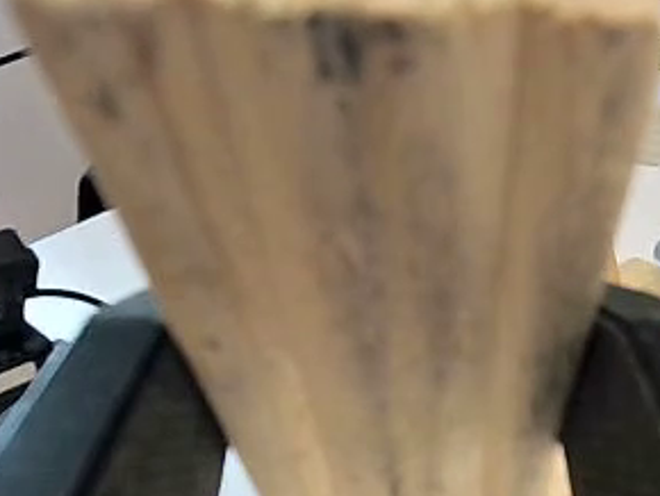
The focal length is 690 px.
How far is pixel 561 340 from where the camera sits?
0.07 meters

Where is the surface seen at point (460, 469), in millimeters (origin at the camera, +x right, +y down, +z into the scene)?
(16, 27, 81)

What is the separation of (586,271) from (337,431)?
0.03 metres

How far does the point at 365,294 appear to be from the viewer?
6.4 cm

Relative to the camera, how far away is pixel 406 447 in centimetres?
7.8

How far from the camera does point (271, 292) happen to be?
0.209 feet

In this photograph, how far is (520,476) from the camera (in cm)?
8.5

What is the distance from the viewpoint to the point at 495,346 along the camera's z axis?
0.07 meters

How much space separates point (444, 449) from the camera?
0.258ft

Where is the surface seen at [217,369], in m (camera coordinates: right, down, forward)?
(-0.011, 0.013, 0.071)

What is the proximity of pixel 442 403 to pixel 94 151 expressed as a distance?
0.04 m

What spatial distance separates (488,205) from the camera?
0.197ft

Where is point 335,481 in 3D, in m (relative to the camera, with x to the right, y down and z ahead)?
(0.001, 0.028, 0.083)

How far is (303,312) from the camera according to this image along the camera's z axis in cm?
6.5

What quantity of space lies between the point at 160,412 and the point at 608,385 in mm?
45

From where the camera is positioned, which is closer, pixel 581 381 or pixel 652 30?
pixel 652 30

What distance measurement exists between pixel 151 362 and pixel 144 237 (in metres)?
0.01

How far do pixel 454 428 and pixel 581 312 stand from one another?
0.064 feet
